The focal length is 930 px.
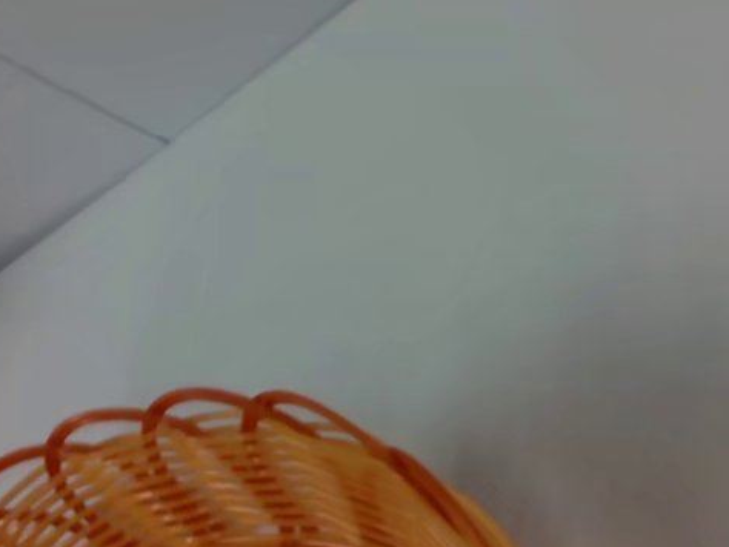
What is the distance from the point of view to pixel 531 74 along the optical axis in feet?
1.07

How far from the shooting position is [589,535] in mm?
236

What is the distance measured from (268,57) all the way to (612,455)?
0.33 m

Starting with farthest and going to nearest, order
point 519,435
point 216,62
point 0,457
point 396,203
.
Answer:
point 0,457 > point 216,62 > point 396,203 > point 519,435

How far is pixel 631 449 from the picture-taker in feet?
0.77

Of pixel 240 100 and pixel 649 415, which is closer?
pixel 649 415

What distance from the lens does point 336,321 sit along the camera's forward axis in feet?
1.20

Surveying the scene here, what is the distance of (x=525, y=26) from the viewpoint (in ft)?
1.11

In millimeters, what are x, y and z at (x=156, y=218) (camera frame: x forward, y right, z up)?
(571, -129, 34)

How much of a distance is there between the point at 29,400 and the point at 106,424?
0.15 m

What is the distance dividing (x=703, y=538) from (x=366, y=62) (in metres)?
0.28

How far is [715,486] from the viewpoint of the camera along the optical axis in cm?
21.4

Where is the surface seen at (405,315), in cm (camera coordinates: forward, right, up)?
(33.2, 1.5, -1.5)

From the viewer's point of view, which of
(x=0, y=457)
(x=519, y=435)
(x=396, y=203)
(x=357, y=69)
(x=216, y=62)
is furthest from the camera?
(x=0, y=457)

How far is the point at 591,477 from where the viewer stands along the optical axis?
0.24 meters

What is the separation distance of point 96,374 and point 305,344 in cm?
22.2

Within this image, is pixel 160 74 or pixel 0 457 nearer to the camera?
pixel 160 74

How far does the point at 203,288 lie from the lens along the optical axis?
477 millimetres

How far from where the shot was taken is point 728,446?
0.22 meters

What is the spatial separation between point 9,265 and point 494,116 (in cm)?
61.7

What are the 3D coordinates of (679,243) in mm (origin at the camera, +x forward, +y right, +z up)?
(248, 82, 8)

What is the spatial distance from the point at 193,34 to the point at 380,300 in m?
0.23

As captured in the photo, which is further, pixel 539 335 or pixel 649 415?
pixel 539 335
